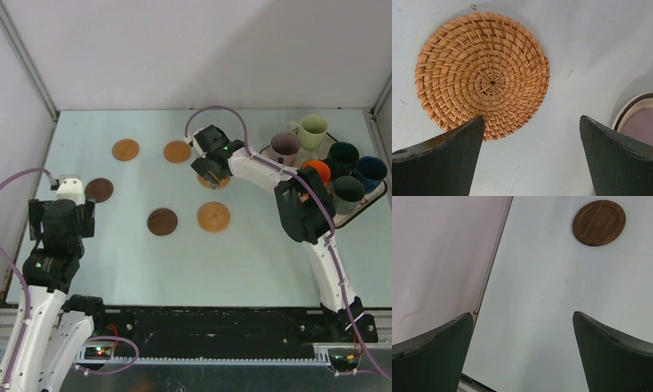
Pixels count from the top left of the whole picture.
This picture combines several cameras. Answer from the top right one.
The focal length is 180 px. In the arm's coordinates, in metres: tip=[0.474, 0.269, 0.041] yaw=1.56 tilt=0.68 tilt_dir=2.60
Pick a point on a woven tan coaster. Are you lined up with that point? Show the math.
Woven tan coaster: pixel (481, 75)
Spot straight below the gripper: (523, 111)
Gap right in the picture ≈ -0.035 m
Gap up in the picture ≈ 0.037 m
Picture right, in the arm's axes = (cos(yaw), sin(yaw)) = (cos(1.56), sin(1.56)) = (0.011, 1.000)
Picture up, in the arm's axes = (-sin(yaw), cos(yaw)) = (-1.000, 0.011)
Move = gap right × picture right + gap up × picture up = -0.035 × (0.011, 1.000) + 0.037 × (-1.000, 0.011) = (-0.037, -0.035) m
New position = tip + move = (0.474, 0.269) + (-0.037, -0.035) = (0.437, 0.234) m
Length of the move = √((-0.037)² + (-0.035)²) = 0.051 m
Lined up (within 0.02 m)? 0.051 ≥ 0.02, so no
